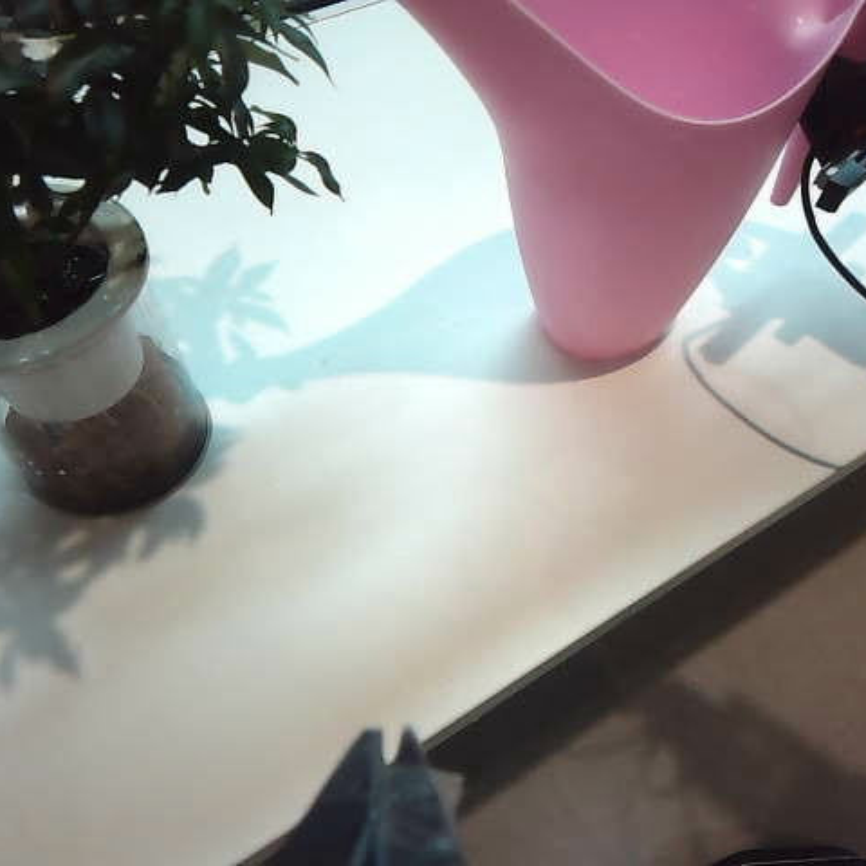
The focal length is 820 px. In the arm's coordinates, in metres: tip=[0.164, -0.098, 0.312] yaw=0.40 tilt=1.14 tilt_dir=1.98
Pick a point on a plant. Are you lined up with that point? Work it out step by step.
Plant: at (58, 345)
Spot straight below the gripper: below the image
Offset right in the image ≈ -0.163 m
Offset up in the image ≈ 0.200 m
Image right, in the arm's axes = (cos(yaw), sin(yaw)) = (cos(0.40), sin(0.40)) = (0.921, 0.389)
Image up, in the arm's axes = (-sin(yaw), cos(yaw)) = (-0.389, 0.921)
Move = offset right · image right + offset up · image up = -0.163 · (0.921, 0.389) + 0.200 · (-0.389, 0.921) = (-0.228, 0.121) m
Target = tip + move = (0.164, -0.098) + (-0.228, 0.121) = (-0.064, 0.023) m
Distance to move = √((-0.228)² + 0.121²) = 0.258 m
Lined up (within 0.02 m)? 0.258 ≥ 0.02, so no
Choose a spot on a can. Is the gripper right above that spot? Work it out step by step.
Can: at (634, 201)
Spot straight below the gripper: below the image
Offset right in the image ≈ 0.079 m
Offset up in the image ≈ 0.286 m
Image right, in the arm's axes = (cos(yaw), sin(yaw)) = (cos(0.40), sin(0.40)) = (0.921, 0.389)
Image up, in the arm's axes = (-sin(yaw), cos(yaw)) = (-0.389, 0.921)
Move = offset right · image right + offset up · image up = 0.079 · (0.921, 0.389) + 0.286 · (-0.389, 0.921) = (-0.038, 0.294) m
Target = tip + move = (0.164, -0.098) + (-0.038, 0.294) = (0.126, 0.196) m
Distance to move = √((-0.038)² + 0.294²) = 0.296 m
Lined up (within 0.02 m)? 0.296 ≥ 0.02, so no
